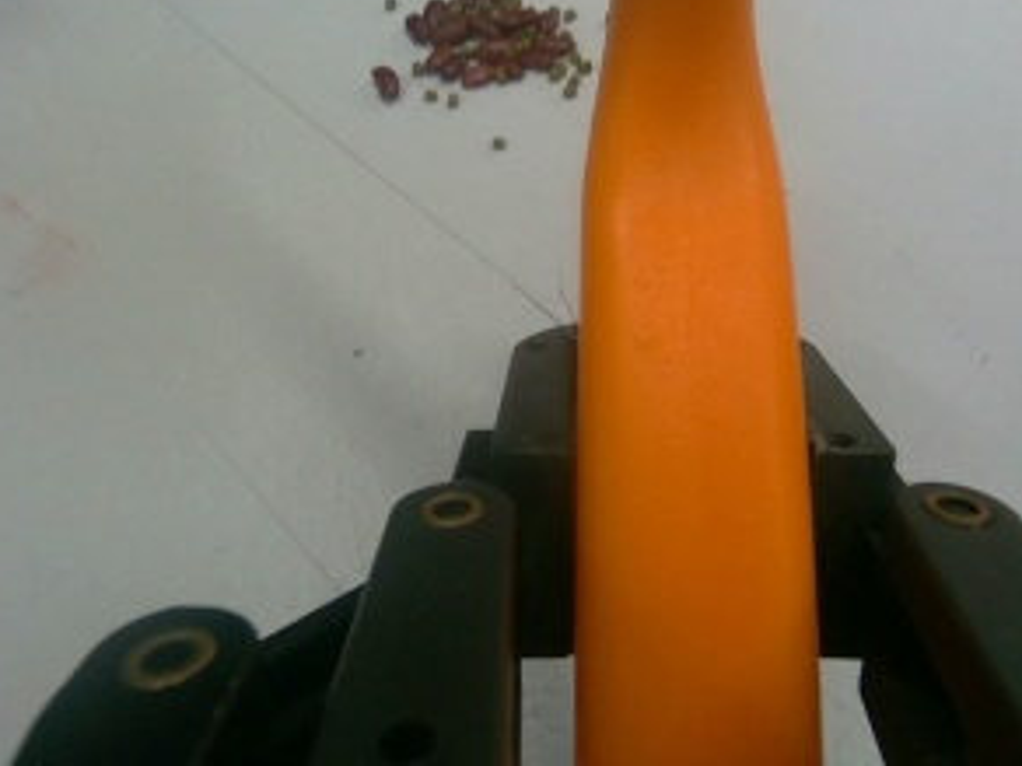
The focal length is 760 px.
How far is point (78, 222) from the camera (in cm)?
25.0
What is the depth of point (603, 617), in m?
0.071
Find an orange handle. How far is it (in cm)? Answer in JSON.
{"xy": [698, 610], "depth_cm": 6.9}
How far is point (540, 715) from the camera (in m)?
0.171
